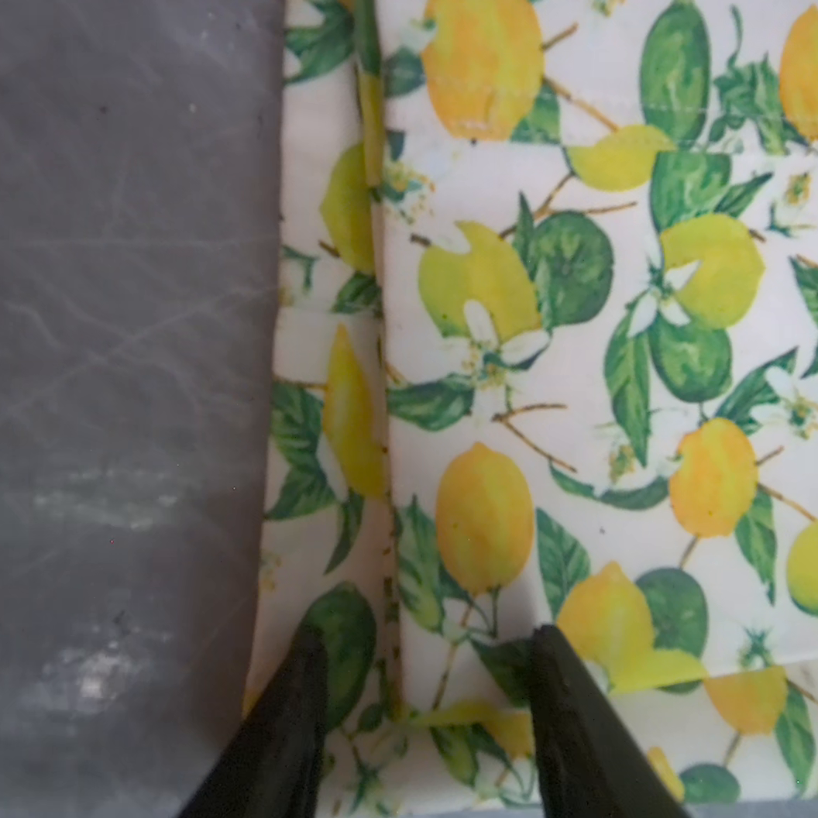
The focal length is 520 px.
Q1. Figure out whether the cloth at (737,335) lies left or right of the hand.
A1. Right, no doubt.

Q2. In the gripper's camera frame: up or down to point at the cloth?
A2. Head up to aim at the cloth.

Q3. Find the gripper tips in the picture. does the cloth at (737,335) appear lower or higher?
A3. In the picture, the cloth at (737,335) appears higher than the gripper tips.

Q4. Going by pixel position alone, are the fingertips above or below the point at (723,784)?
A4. The fingertips appear above the point at (723,784) in the camera image.

